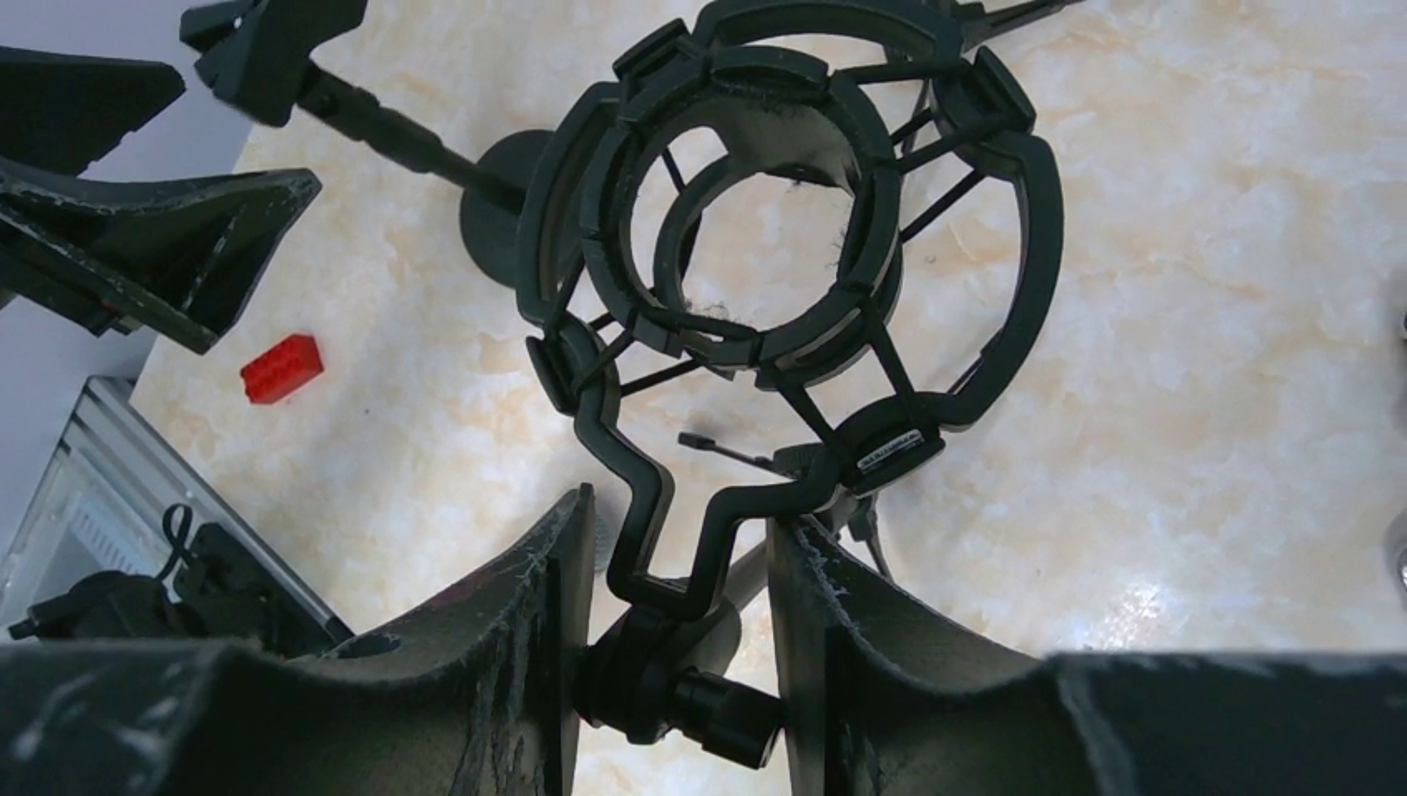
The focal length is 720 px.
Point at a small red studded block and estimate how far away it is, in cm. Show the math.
Pixel: (286, 365)
Endpoints: (245, 394), (316, 347)
Size in pixels = √((316 - 245)² + (394 - 347)²) = 85 px
Physical size ≈ 6.9 cm
Depth = focal length × physical size / size in pixels = 720 × 6.9 / 85 = 58.4 cm
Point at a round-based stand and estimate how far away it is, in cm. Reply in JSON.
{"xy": [510, 158], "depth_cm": 49.0}
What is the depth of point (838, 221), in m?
0.42
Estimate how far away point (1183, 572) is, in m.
0.35
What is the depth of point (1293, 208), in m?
0.34
